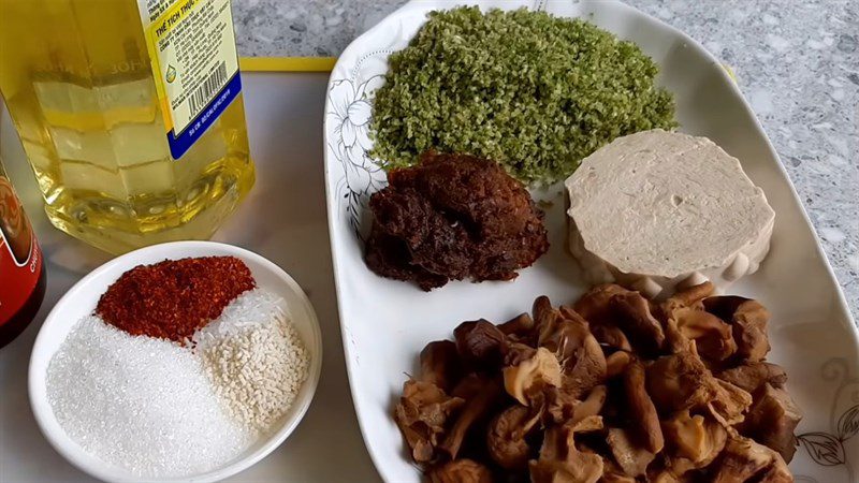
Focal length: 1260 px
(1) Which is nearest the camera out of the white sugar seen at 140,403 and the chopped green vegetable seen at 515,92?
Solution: white sugar
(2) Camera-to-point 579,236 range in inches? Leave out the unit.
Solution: 18
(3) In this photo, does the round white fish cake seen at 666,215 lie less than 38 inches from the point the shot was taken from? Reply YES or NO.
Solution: YES
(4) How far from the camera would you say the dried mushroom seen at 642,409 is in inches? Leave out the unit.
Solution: 16
